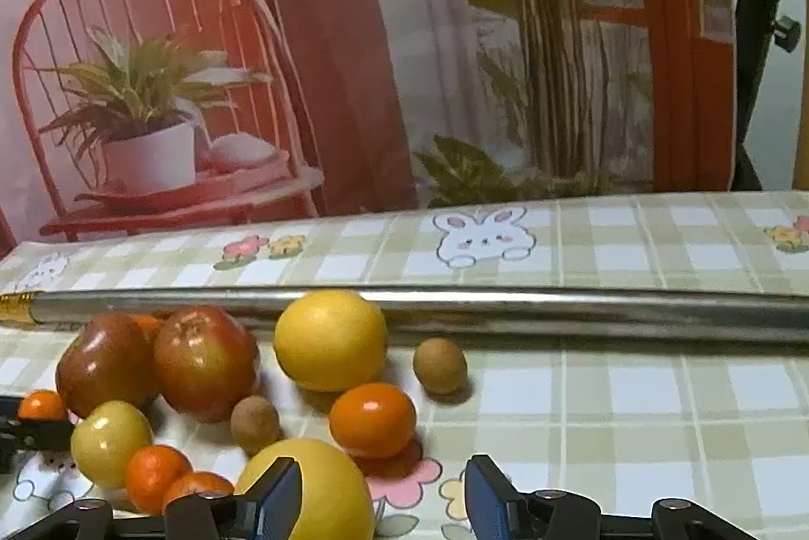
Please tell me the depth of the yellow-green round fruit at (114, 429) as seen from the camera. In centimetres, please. 25.9 centimetres
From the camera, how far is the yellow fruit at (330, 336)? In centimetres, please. 27.9 centimetres
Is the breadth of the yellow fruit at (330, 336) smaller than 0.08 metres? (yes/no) yes
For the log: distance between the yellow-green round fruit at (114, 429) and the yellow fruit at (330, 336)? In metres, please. 0.120 metres
